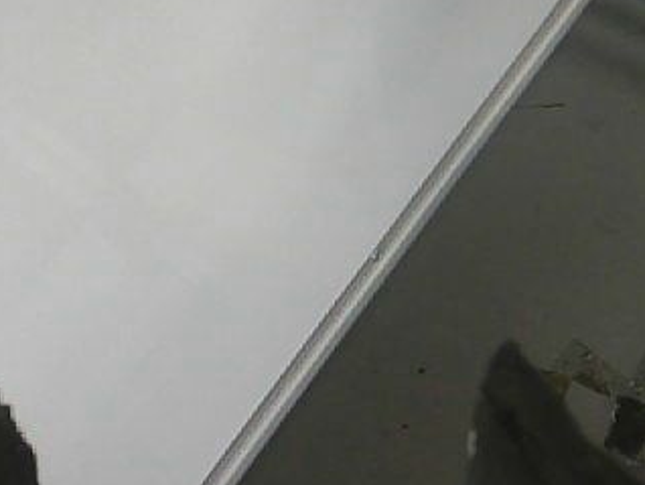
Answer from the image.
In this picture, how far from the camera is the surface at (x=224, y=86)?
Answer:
Roughly 42.6 cm.
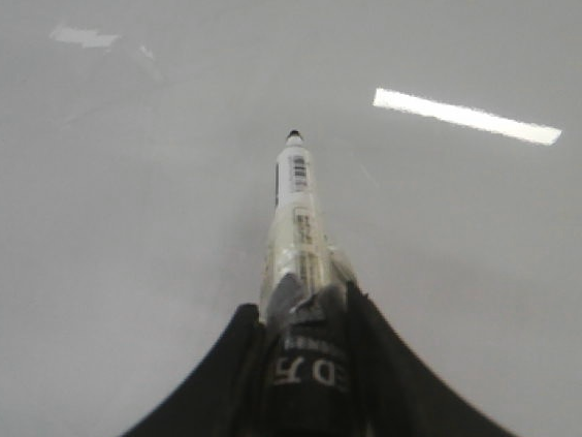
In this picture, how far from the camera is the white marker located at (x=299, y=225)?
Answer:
Roughly 12.5 cm.
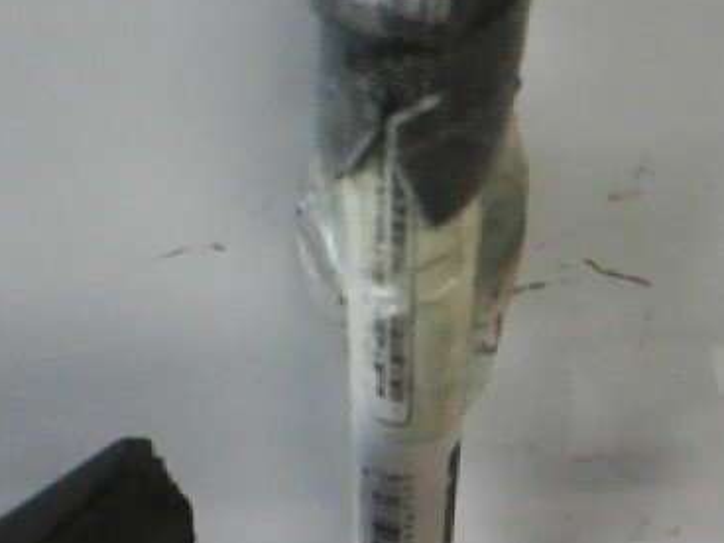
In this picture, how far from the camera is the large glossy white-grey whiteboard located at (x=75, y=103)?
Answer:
Roughly 13.1 cm.
